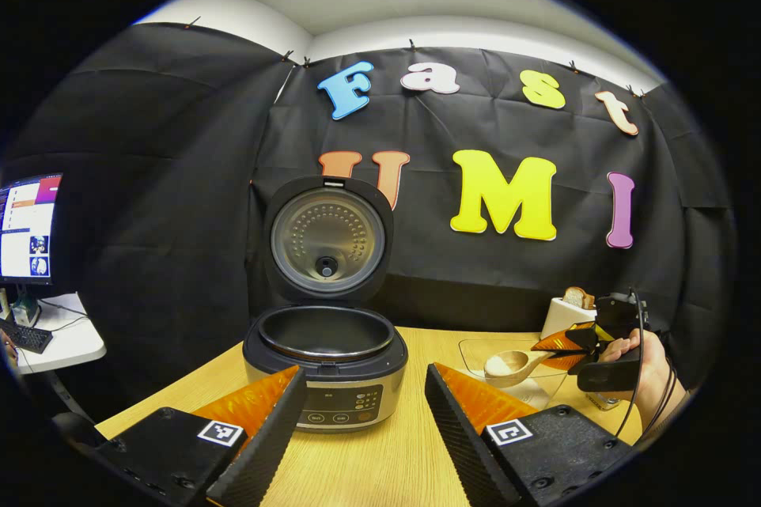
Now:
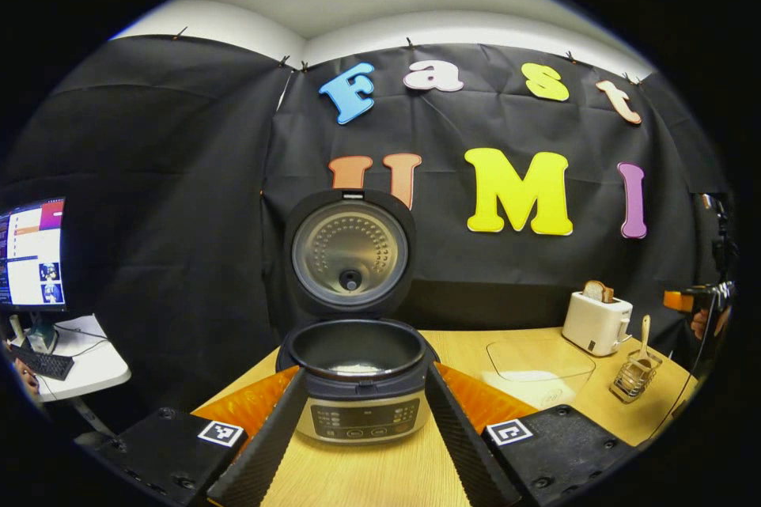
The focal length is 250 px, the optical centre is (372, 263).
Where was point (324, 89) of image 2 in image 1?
[323, 85]
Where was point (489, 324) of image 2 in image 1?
[466, 324]
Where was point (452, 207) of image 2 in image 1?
[437, 206]
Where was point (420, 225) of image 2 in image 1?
[402, 220]
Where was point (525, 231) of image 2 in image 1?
[508, 234]
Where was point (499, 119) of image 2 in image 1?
[491, 122]
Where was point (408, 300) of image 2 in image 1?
[384, 293]
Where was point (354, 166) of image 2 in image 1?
[344, 161]
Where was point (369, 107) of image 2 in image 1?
[364, 105]
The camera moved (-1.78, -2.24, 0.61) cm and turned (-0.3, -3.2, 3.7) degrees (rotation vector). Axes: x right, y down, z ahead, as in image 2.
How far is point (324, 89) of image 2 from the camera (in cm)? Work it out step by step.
In image 1: (323, 85)
Lens distortion: too large to triangulate
Depth ≈ 77.7 cm
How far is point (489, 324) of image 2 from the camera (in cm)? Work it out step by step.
In image 1: (466, 324)
Lens distortion: too large to triangulate
Depth ≈ 70.3 cm
